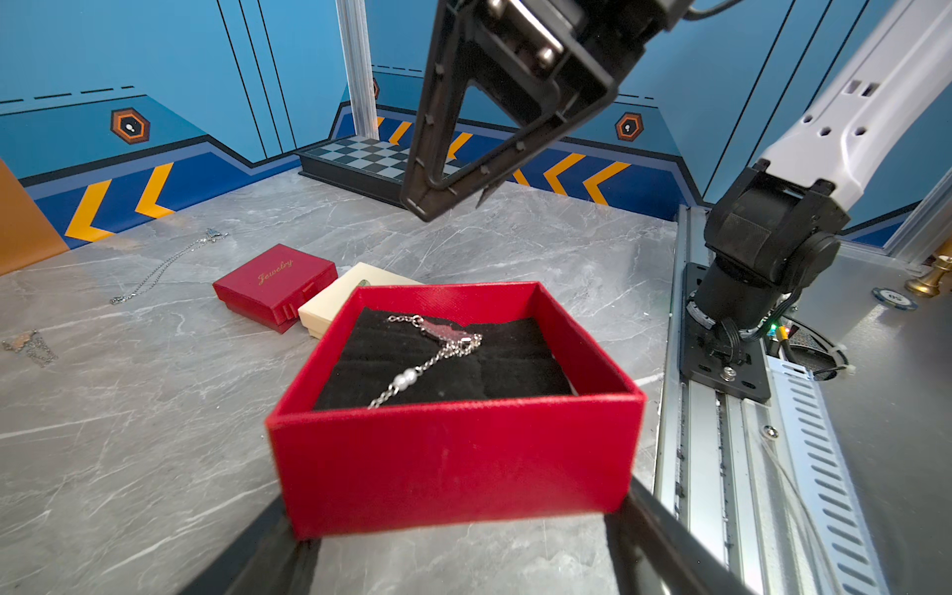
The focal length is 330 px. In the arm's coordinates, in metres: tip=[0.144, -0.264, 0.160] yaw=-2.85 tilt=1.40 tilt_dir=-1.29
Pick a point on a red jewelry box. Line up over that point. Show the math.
Red jewelry box: pixel (484, 453)
Going straight down, the gripper lands: below the picture
Gap right in the picture ~ 0.002 m
Gap up in the picture ~ -0.011 m (measured in the arm's xy plane; from this camera angle, the point appears above the landing spot)
Picture right, in the arm's axes = (cos(yaw), sin(yaw)) = (cos(-2.85), sin(-2.85)) = (-0.958, -0.287)
Picture up, in the arm's axes = (-sin(yaw), cos(yaw)) = (0.287, -0.958)
Move = gap right * picture right + gap up * picture up = 0.002 * (-0.958, -0.287) + (-0.011) * (0.287, -0.958) = (-0.005, 0.010) m
Target = tip + move = (0.144, -0.264) + (-0.005, 0.010) = (0.139, -0.254) m
Distance to move = sqrt((-0.005)**2 + 0.010**2) = 0.011 m
Lined up before moving (within 0.02 m)? 0.011 < 0.02, so yes
